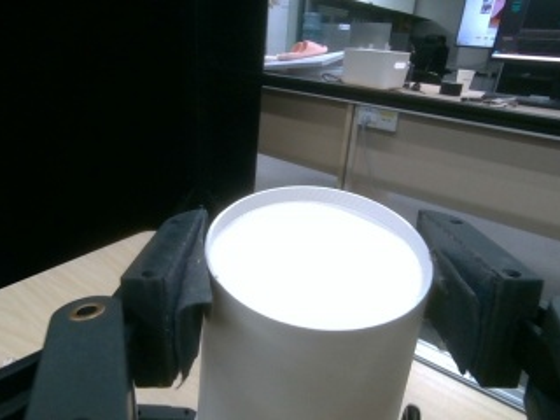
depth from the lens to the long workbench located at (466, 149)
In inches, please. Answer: Somewhere near 57.9 inches.
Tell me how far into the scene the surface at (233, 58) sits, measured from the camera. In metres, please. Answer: About 1.048 metres.
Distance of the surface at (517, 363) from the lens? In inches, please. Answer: Estimated at 2.9 inches.
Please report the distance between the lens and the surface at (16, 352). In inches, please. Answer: Around 14.3 inches.
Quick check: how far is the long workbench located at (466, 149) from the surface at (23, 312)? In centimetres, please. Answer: I'd say 149.4 centimetres.
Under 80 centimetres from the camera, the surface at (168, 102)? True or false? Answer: false
